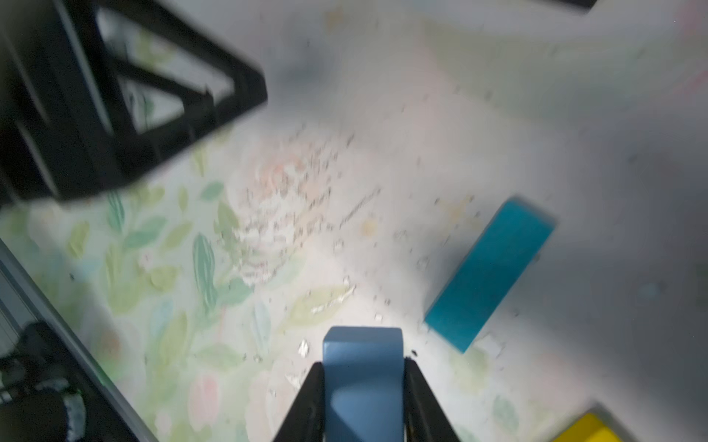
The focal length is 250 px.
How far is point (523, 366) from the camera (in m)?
0.153
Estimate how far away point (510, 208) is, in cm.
15.0
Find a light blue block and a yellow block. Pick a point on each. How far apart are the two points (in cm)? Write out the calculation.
Light blue block: at (362, 352), depth ~ 8.2 cm
Yellow block: at (593, 425), depth ~ 13.9 cm
Gap in the image plane ~ 14.8 cm
Depth gap = 13.9 - 8.2 = 5.7 cm
Straight-line distance = sqrt(gap in the image plane**2 + depth gap**2) = sqrt(14.8**2 + 5.7**2) = 15.9 cm
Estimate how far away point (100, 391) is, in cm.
23.1
